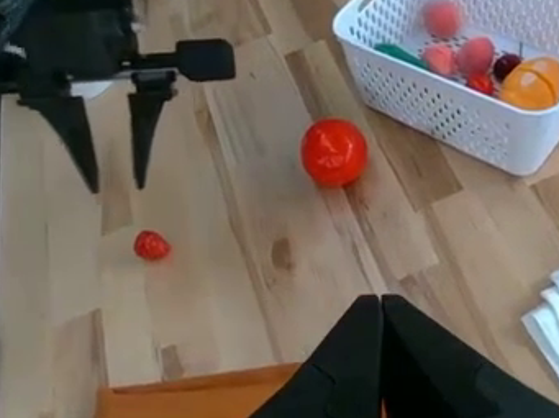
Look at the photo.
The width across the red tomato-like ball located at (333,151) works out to 5.2 centimeters.
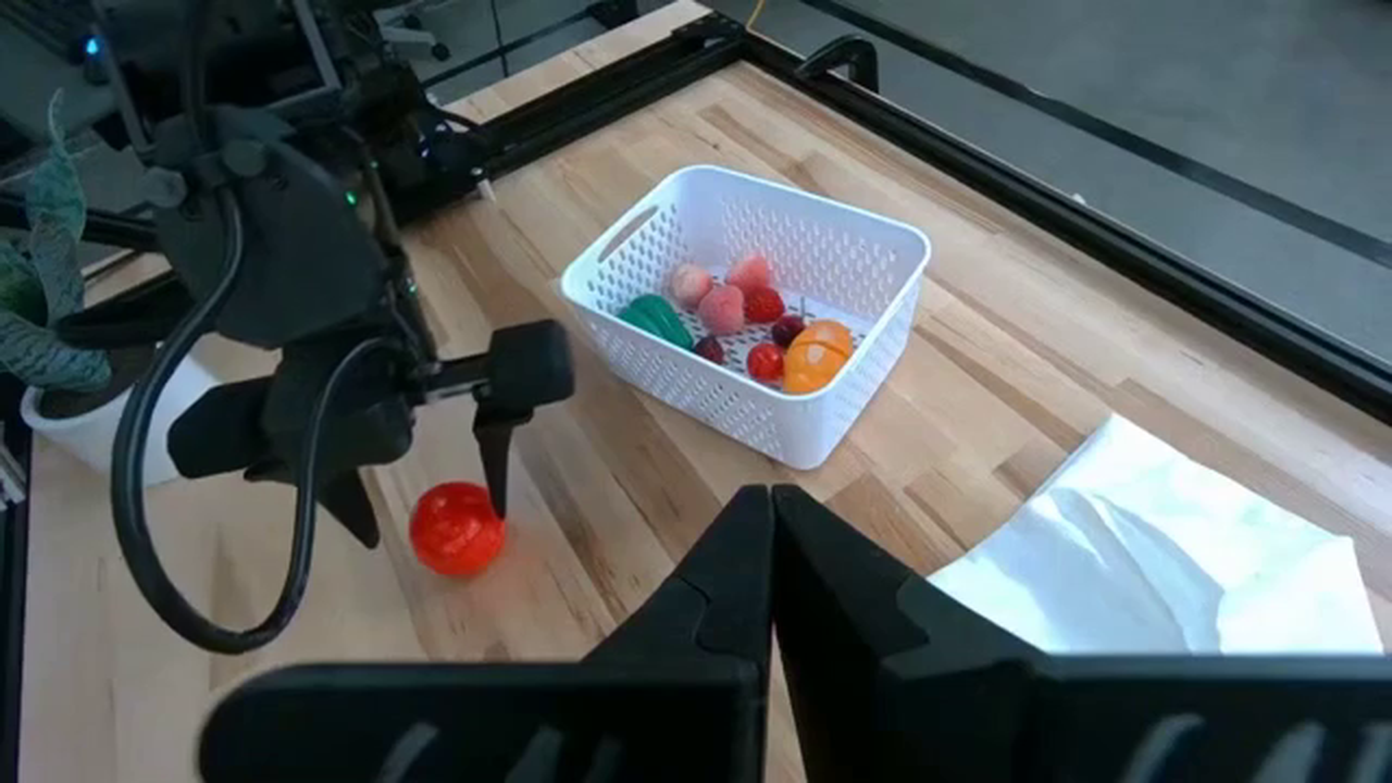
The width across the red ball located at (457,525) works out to 5.1 centimeters.
